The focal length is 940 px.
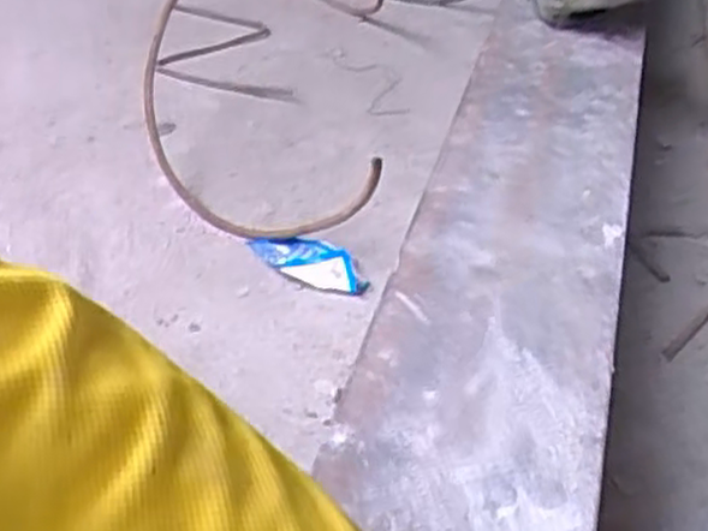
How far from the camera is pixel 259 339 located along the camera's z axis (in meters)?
0.717

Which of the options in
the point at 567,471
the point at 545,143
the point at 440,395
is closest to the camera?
the point at 567,471

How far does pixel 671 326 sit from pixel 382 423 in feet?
1.209

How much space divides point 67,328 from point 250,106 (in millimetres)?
797

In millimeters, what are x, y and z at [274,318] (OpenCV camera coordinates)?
(-62, 42, 729)

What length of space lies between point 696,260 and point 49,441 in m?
0.667

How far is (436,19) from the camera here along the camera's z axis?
48.97 inches

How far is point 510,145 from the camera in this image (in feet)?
2.116

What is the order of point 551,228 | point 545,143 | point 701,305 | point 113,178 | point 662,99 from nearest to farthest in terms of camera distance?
1. point 551,228
2. point 545,143
3. point 701,305
4. point 113,178
5. point 662,99

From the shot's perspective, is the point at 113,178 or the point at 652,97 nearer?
the point at 113,178

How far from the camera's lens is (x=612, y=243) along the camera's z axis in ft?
1.801

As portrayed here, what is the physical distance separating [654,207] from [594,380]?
18.47 inches

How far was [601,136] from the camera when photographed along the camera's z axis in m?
0.659

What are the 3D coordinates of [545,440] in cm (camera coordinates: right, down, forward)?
(8.5, 7.8, 42.5)

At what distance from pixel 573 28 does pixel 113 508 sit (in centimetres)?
68.9

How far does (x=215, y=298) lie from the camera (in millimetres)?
769

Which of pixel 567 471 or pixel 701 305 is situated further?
pixel 701 305

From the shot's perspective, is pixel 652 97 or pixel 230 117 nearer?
pixel 230 117

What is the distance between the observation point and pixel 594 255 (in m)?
0.538

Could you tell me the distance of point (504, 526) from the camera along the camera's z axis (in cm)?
38.8

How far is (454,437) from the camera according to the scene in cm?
42.9

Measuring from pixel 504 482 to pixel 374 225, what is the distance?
42.7 centimetres

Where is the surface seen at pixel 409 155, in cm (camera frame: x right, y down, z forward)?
(5.5, -11.0, 94.7)
